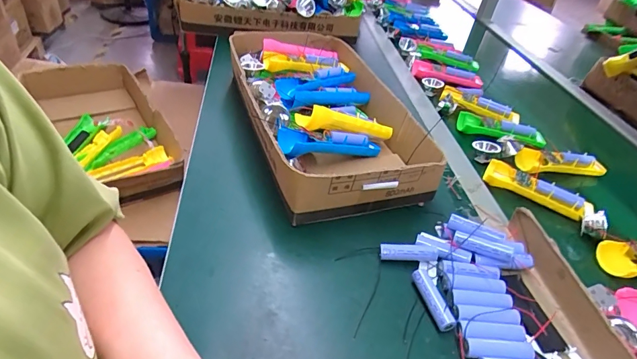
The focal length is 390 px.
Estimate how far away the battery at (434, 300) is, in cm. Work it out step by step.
Endpoints: (416, 269), (450, 330)
Physical size ≈ 7.3 cm
Size in the image = √((450 - 416)² + (330 - 269)²) = 70 px
Depth = focal length × physical size / size in the image = 390 × 7.3 / 70 = 40.7 cm
